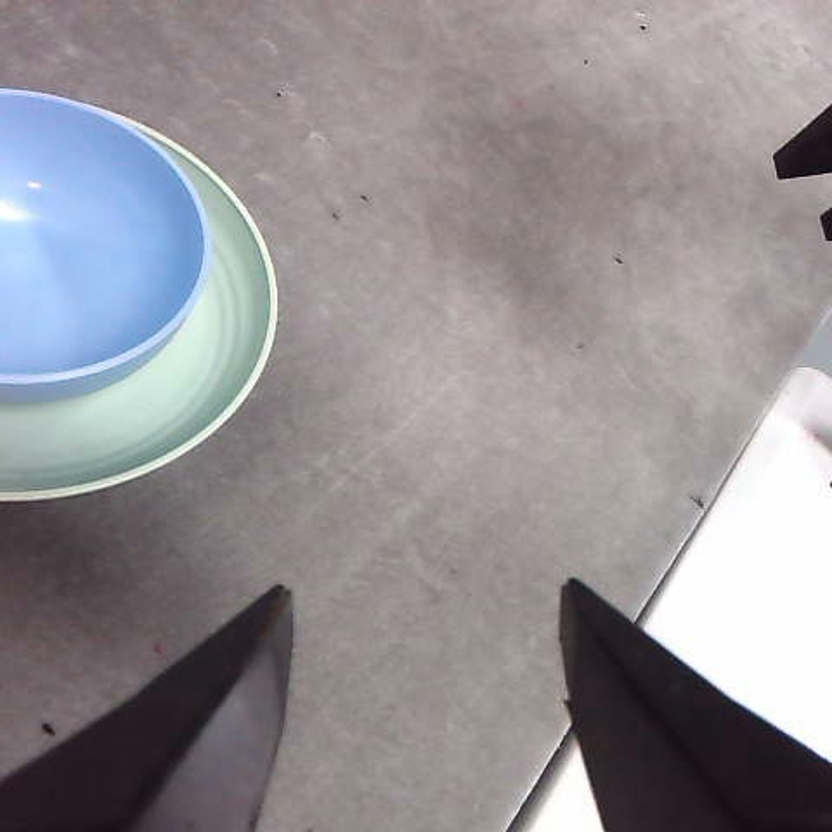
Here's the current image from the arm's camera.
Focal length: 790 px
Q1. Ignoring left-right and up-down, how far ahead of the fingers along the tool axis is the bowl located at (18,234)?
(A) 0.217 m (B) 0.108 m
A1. (A) 0.217 m

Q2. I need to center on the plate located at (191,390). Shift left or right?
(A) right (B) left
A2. (B) left

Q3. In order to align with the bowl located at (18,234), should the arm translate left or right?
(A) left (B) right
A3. (A) left

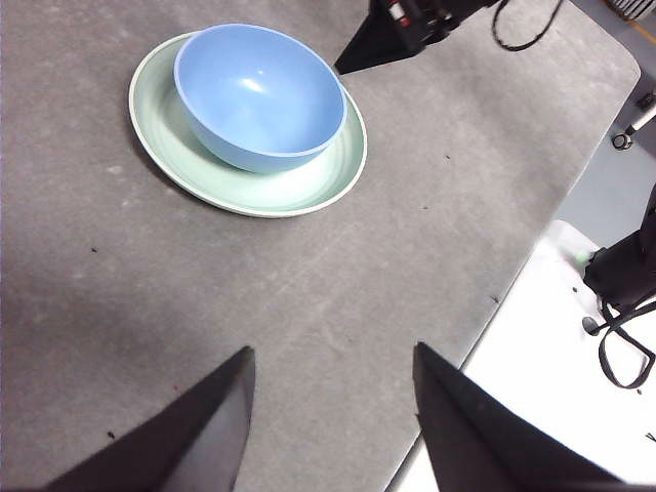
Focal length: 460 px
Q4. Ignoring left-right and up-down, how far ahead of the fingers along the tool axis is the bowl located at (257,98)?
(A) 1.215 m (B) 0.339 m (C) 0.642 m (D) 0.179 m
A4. (B) 0.339 m

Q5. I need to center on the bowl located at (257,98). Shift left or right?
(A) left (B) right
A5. (A) left

